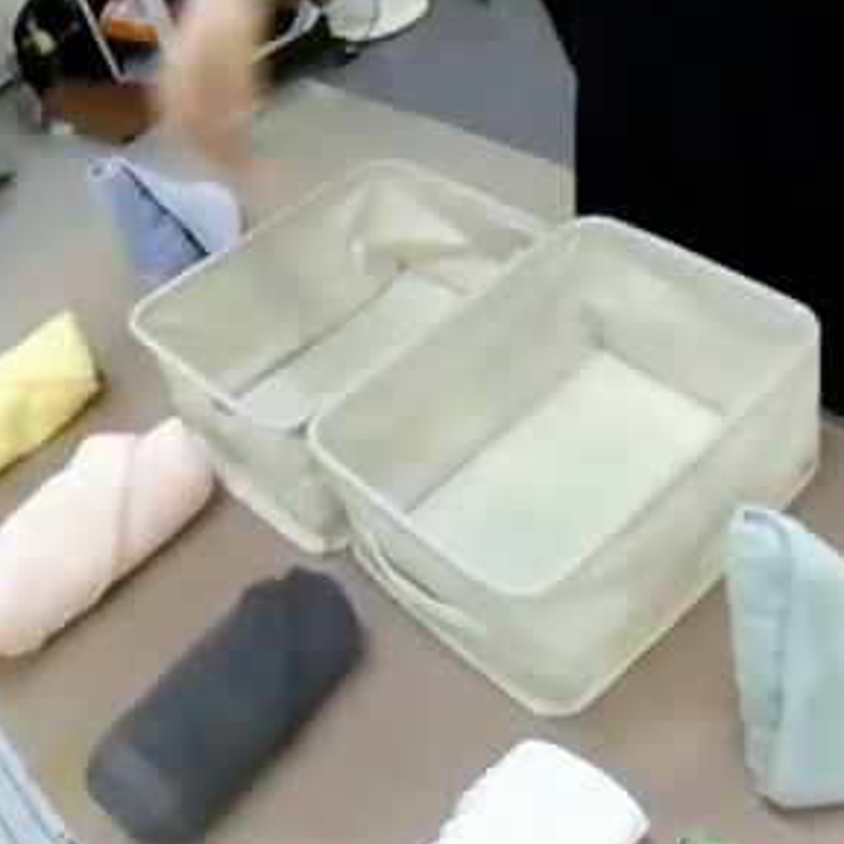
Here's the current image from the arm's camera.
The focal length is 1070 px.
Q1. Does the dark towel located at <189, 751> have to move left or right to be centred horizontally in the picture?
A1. right

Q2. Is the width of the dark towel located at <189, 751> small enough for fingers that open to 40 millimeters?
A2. no

